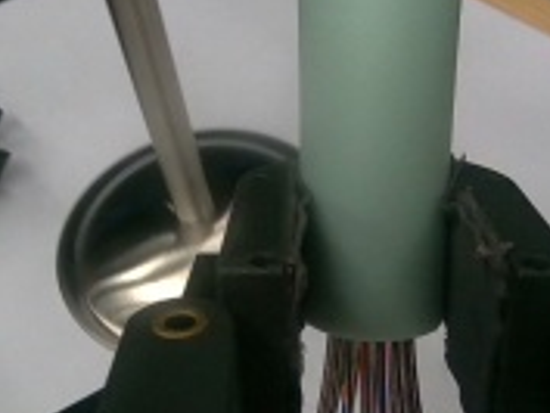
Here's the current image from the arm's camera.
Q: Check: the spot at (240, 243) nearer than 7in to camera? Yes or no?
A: Yes
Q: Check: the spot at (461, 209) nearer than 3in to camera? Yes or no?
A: No
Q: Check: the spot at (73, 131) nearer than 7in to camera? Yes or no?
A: No
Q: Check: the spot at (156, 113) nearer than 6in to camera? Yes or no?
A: No
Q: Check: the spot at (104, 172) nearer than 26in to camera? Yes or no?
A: Yes
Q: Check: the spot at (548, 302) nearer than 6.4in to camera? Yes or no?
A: Yes
